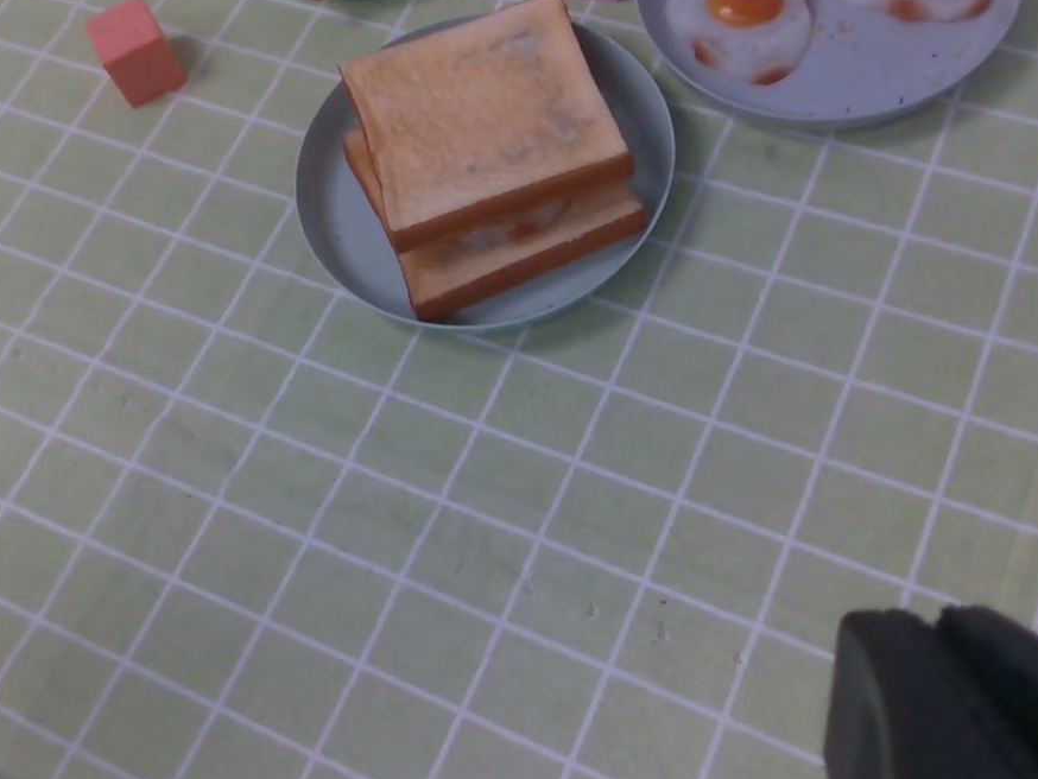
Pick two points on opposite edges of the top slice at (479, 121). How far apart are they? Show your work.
Actual size ≈ 10.9 cm
Edges: (372, 158), (594, 82)
Apparent size = √((594 − 372)² + (158 − 82)²) = 235 px
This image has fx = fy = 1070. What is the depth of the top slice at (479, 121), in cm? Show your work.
Distance = focal length × actual size ÷ apparent size = 1070 × 10.9 ÷ 235 = 49.6 cm
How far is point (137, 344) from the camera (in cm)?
53.7
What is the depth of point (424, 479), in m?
0.483
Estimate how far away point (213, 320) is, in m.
0.537
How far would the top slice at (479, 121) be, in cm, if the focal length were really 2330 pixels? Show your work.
Distance = focal length × actual size ÷ apparent size = 2330 × 10.9 ÷ 235 = 108.1 cm
